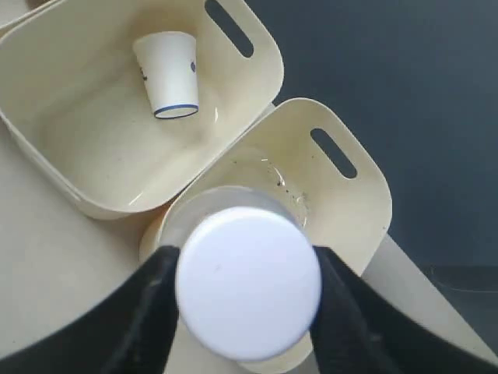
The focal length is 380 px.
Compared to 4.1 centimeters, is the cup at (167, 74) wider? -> Yes.
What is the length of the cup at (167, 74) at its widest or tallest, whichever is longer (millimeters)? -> Roughly 97 millimeters.
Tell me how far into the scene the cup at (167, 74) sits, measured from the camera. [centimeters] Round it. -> Roughly 43 centimeters.
